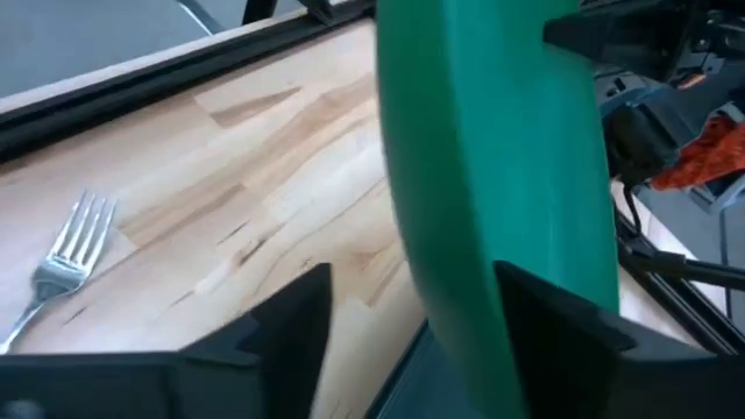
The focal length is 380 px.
### whats the distance to the fork located at (70, 262) from the gripper fingers
Give it in cm. Just the number.
23.3

